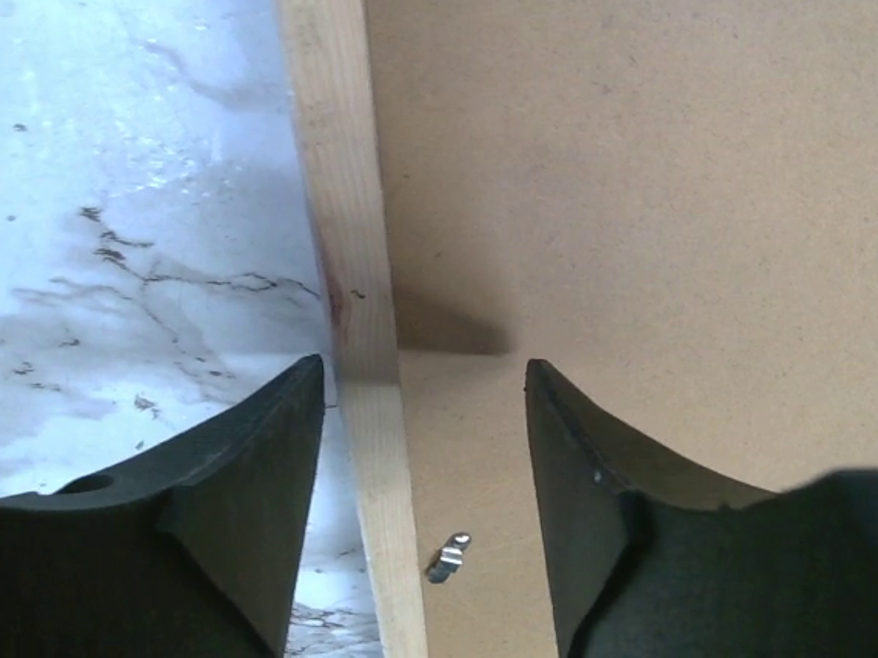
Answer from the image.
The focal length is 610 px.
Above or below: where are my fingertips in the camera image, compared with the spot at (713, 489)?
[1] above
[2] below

[1] above

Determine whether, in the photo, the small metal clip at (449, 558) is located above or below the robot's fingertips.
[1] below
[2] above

[1] below

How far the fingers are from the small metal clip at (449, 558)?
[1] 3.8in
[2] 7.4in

[1] 3.8in

